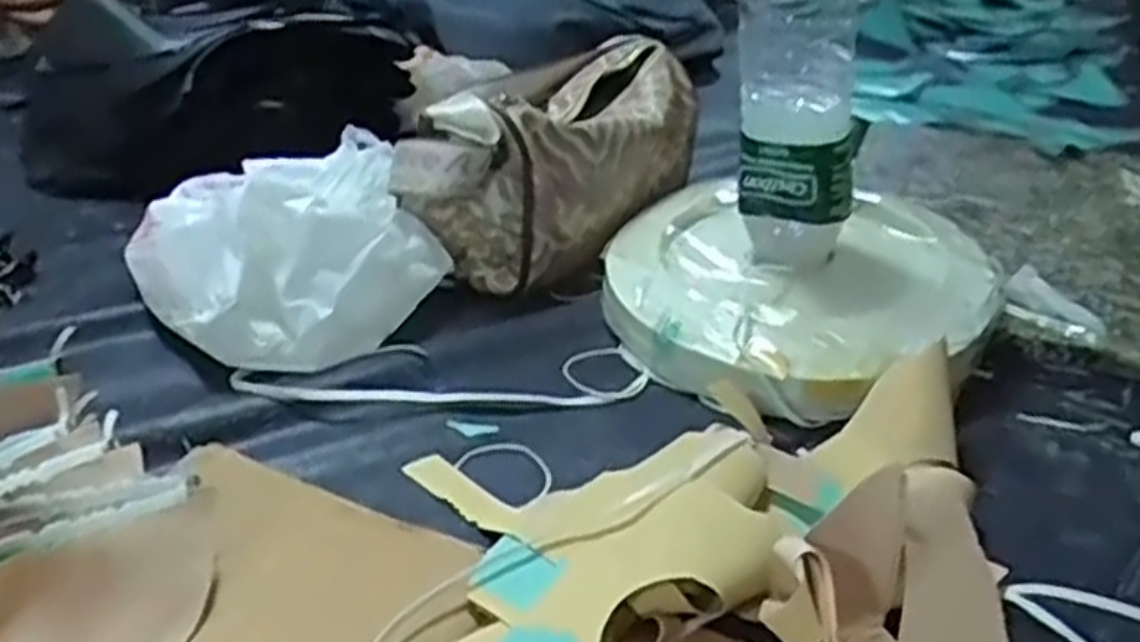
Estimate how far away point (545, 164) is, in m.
0.662
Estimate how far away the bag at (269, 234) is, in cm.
64.5
